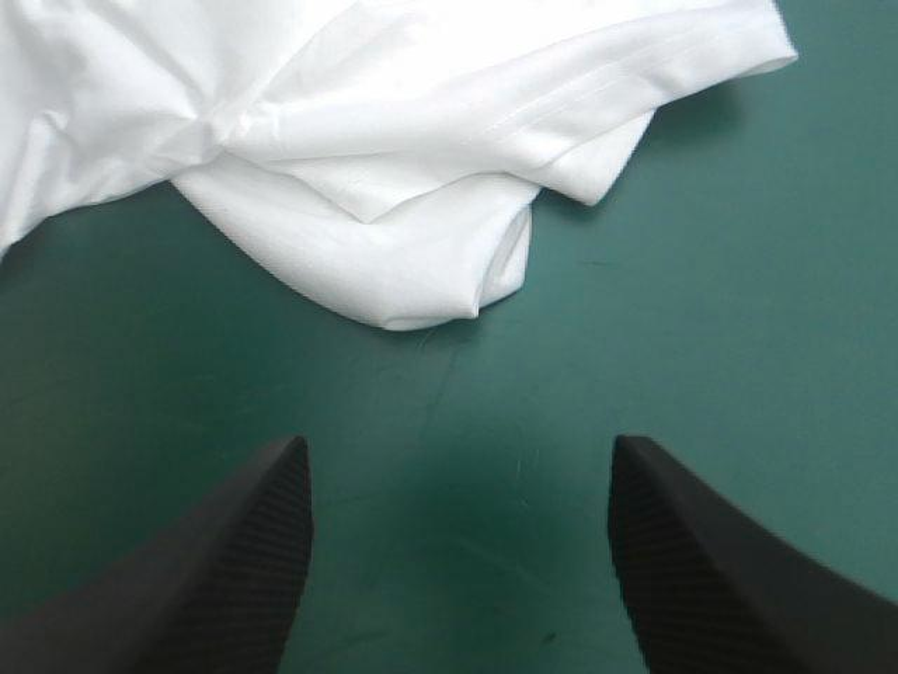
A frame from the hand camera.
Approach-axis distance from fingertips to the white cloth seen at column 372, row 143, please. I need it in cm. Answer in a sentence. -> In the pointing direction, the distance still to close between the jaws and the white cloth seen at column 372, row 143 is 14.8 centimeters.
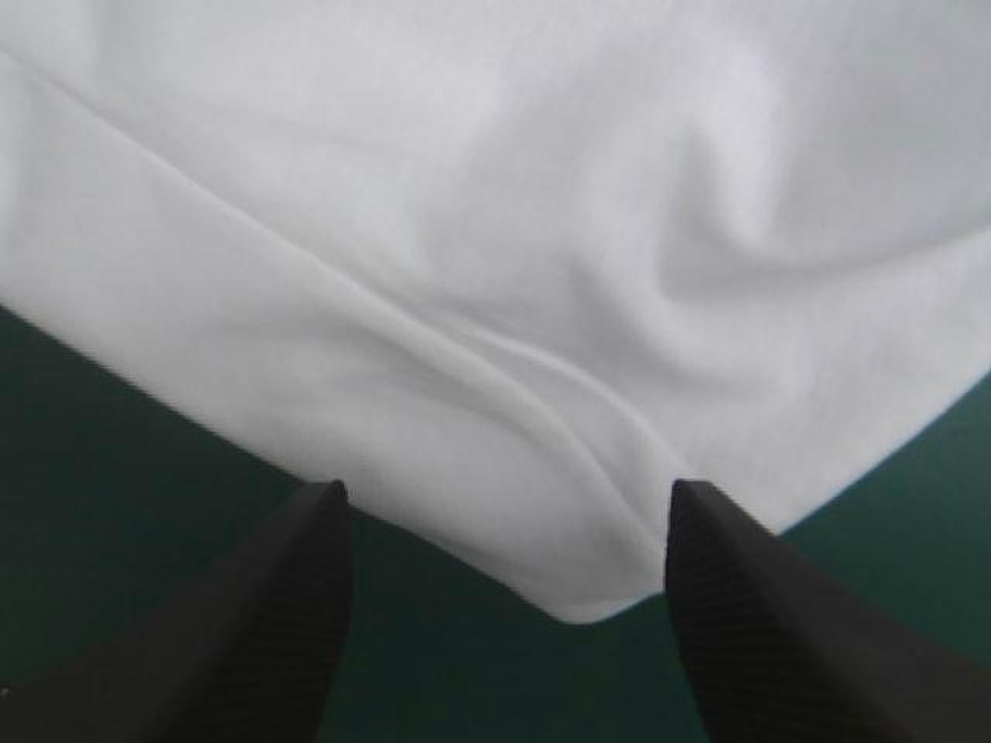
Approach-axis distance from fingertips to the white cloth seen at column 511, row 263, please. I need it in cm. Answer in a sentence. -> In the pointing direction, the distance still to close between the jaws and the white cloth seen at column 511, row 263 is 3.1 centimeters.
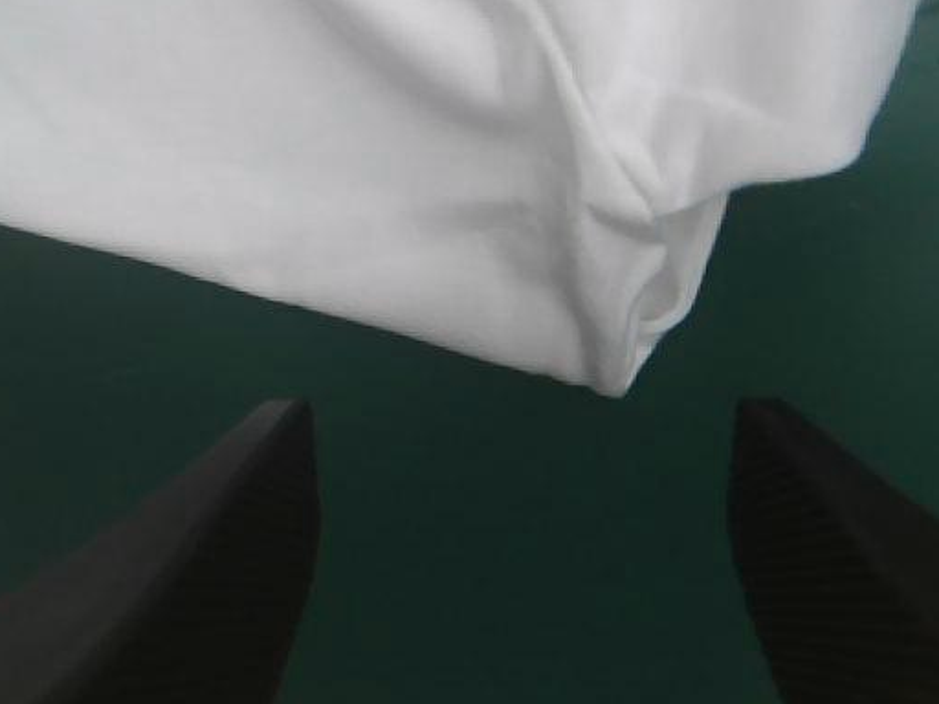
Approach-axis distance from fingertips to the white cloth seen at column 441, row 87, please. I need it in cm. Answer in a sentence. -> In the pointing direction, the distance still to close between the jaws and the white cloth seen at column 441, row 87 is 6.3 centimeters.
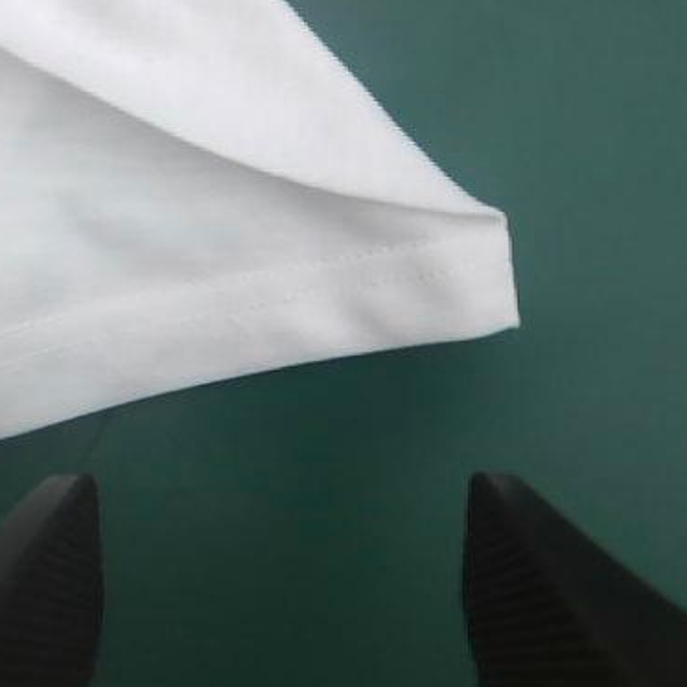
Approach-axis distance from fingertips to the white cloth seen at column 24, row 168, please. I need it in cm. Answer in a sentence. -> In the pointing direction, the distance still to close between the jaws and the white cloth seen at column 24, row 168 is 7.7 centimeters.
